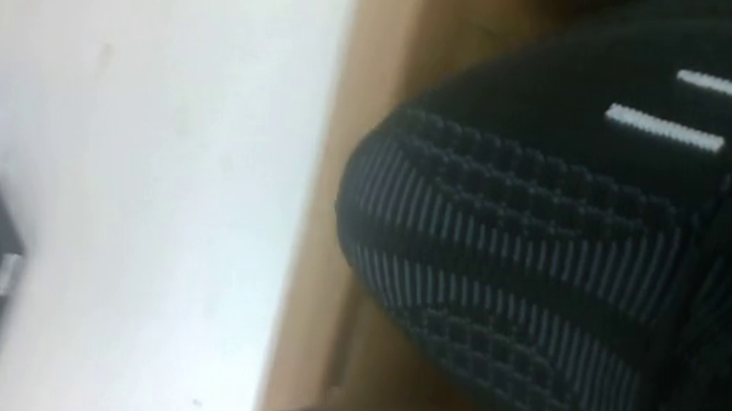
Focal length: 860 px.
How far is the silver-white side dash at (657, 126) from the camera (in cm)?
14.3
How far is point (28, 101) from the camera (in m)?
0.727
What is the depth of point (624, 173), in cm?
13.7
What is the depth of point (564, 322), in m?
0.141
